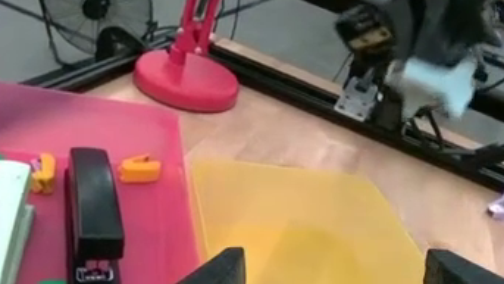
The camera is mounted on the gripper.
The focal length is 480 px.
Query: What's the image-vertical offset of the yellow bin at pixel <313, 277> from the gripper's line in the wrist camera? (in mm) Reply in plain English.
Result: On the wrist cam picture, the yellow bin at pixel <313, 277> is away from where the fingers aim, vertically, by 176 millimeters down.
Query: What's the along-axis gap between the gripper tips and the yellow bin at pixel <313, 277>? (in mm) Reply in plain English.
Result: The yellow bin at pixel <313, 277> lies ahead of the gripper tips, along the gripper axis, by 283 millimeters.
